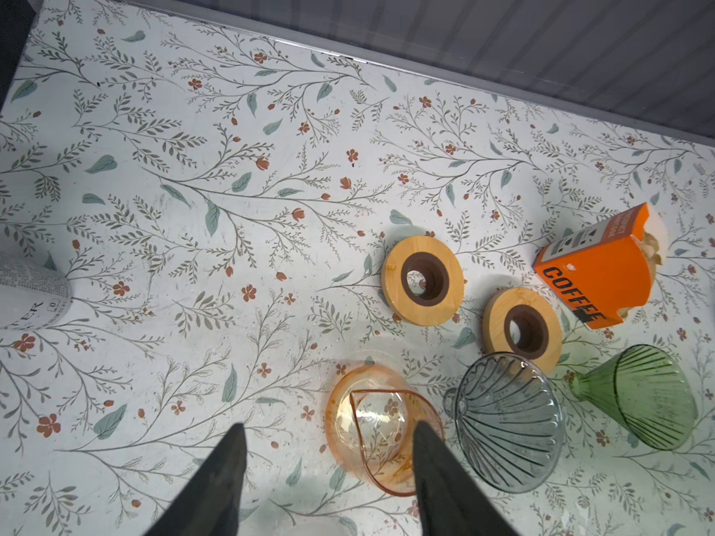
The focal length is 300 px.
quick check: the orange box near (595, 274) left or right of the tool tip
right
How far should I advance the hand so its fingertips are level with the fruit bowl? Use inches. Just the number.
Not found.
